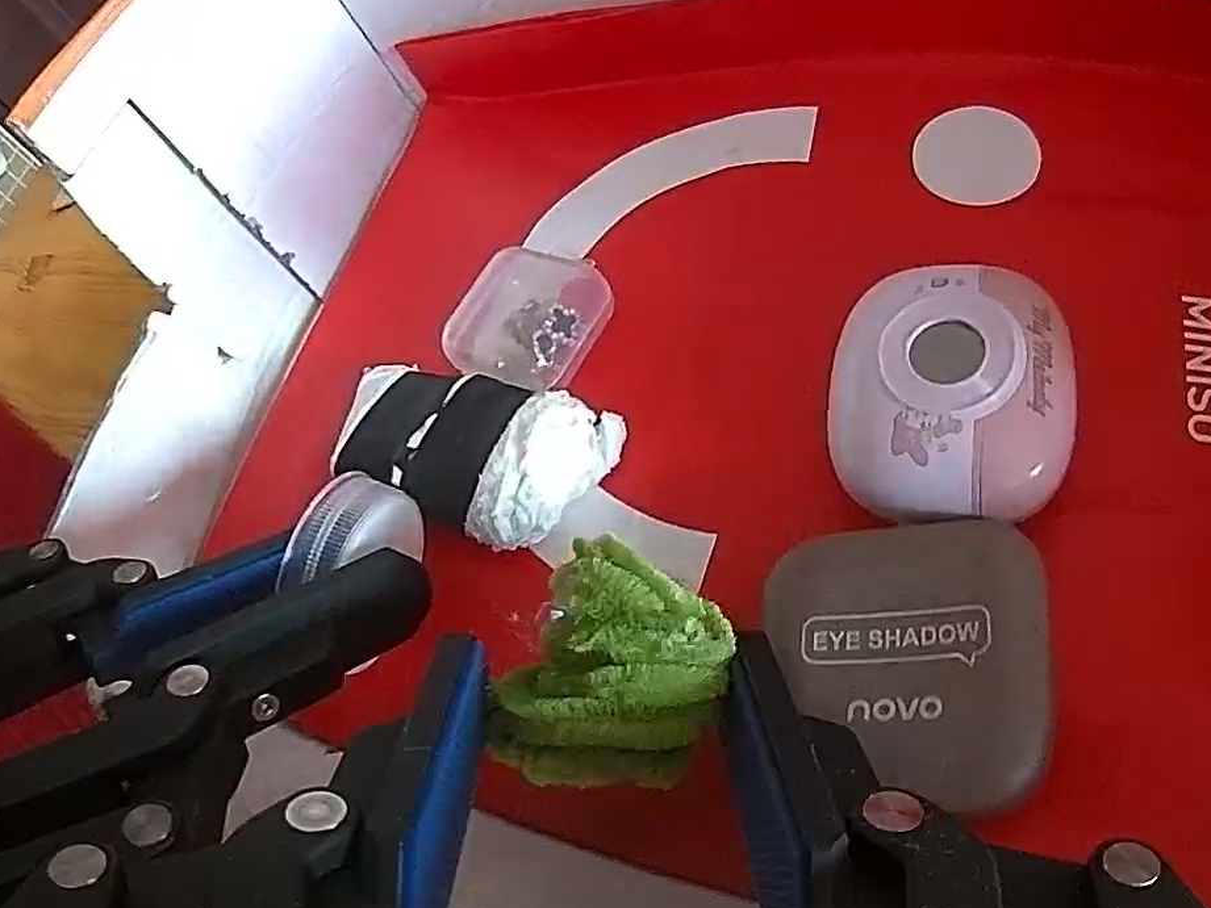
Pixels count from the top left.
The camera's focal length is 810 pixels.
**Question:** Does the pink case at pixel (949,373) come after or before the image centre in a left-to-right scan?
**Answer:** After

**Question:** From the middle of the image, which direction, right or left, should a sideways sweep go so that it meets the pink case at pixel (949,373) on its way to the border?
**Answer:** Right

